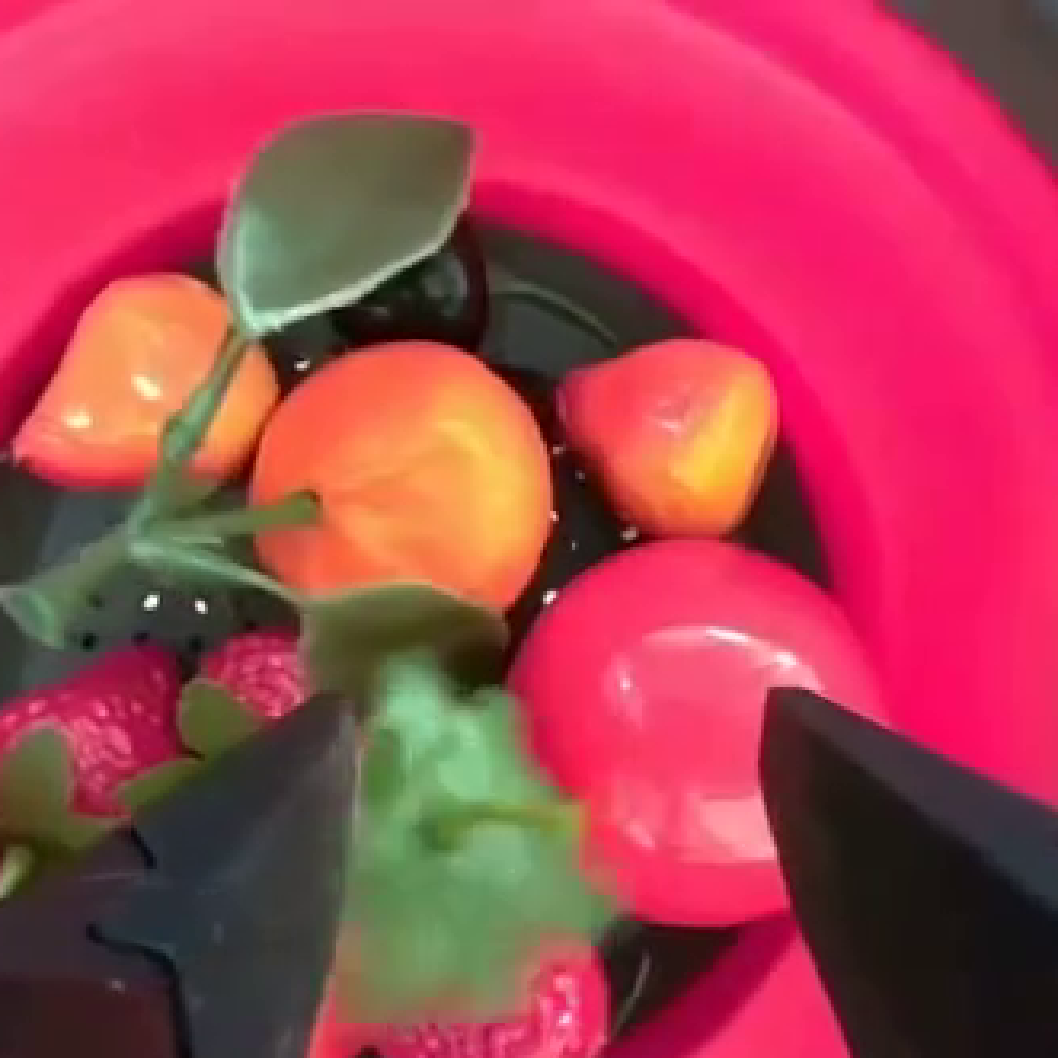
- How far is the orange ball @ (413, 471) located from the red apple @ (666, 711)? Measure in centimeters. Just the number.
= 4.5
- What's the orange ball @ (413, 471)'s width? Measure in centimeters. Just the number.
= 3.9
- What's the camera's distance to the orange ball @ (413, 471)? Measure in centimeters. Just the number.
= 13.2
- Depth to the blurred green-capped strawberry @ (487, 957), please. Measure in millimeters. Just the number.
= 130
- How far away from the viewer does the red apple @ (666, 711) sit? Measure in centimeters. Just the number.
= 13.6
